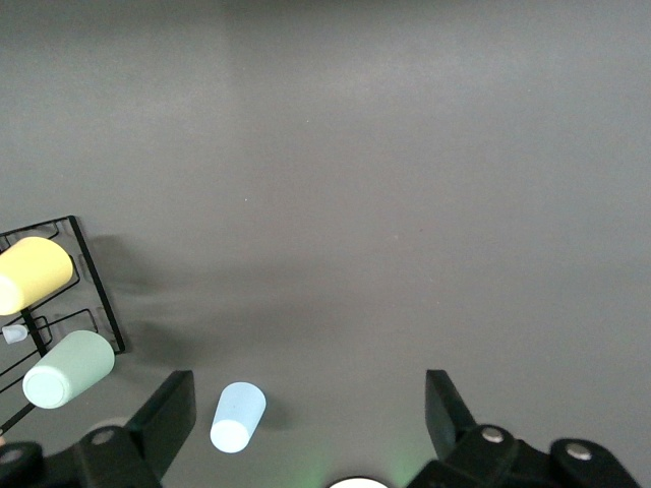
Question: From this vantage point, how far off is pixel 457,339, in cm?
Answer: It's roughly 61.5 centimetres from the lens.

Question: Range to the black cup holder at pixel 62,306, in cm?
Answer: Its depth is about 61.6 centimetres.

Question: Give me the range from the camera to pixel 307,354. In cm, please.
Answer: Pixel 307,354 sits about 62.8 centimetres away.

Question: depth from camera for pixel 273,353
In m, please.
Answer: Approximately 0.629 metres.

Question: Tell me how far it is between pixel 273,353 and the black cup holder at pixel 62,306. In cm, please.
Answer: Estimated: 34.1 centimetres.

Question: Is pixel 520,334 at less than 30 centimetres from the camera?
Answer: no

